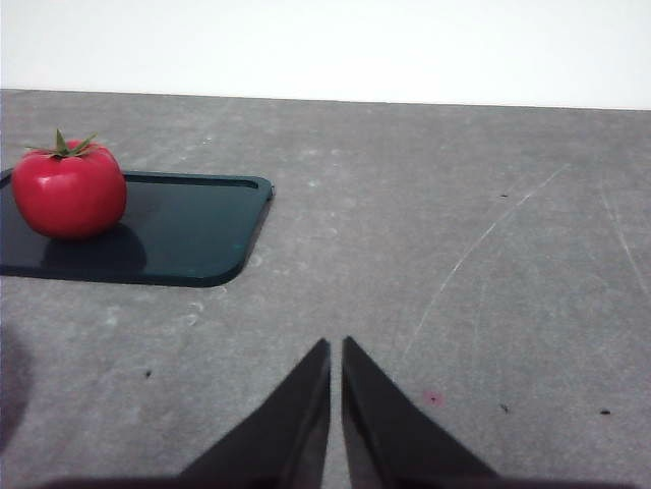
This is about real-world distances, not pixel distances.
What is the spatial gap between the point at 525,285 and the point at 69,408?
29.5 cm

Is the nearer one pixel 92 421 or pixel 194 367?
pixel 92 421

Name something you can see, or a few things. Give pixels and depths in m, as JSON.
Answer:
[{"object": "black tray", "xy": [193, 238], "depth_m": 0.368}, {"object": "tomato", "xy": [68, 192], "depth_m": 0.325}]

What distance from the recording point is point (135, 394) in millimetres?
248

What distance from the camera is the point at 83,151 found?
0.347 m

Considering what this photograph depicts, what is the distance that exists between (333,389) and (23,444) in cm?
15.4

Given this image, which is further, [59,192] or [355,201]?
[355,201]

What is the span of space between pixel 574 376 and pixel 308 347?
15.3cm

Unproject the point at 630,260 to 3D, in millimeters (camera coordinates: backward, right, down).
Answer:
(-358, 230, 13)

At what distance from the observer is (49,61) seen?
27.15 inches

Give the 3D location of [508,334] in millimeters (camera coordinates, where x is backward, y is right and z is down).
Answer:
(-289, 110, 58)

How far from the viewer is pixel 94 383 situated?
0.833 ft

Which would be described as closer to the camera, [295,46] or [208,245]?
[208,245]

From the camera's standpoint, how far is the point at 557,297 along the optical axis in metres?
0.320

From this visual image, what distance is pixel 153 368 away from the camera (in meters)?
0.264

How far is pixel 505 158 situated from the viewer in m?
0.520

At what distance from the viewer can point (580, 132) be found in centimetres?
58.9

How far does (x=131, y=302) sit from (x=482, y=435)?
0.232 metres
